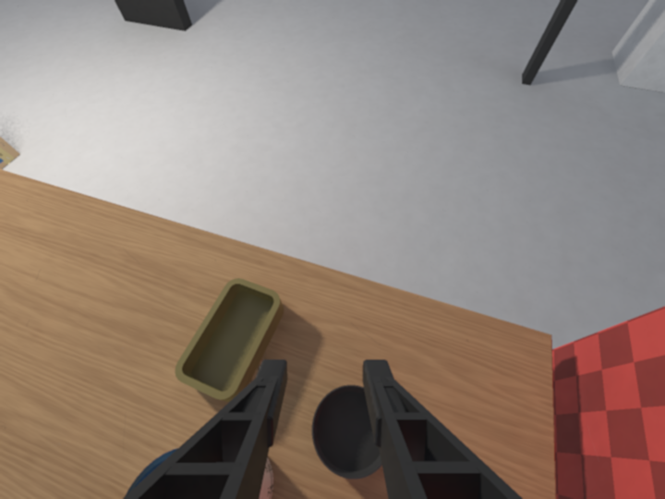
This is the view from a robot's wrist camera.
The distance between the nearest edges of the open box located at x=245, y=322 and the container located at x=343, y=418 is 7.5 centimetres.
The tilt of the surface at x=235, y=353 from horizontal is 0°.
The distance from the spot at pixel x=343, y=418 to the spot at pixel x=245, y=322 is 14.1 centimetres.
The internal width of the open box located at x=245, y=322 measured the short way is 5.3 centimetres.
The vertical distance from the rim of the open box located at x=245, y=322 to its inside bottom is 2.3 centimetres.
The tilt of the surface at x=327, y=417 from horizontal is 0°.
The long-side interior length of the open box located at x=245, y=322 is 10.1 centimetres.
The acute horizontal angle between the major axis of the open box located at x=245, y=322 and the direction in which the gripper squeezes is 68°.
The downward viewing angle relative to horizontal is 59°.
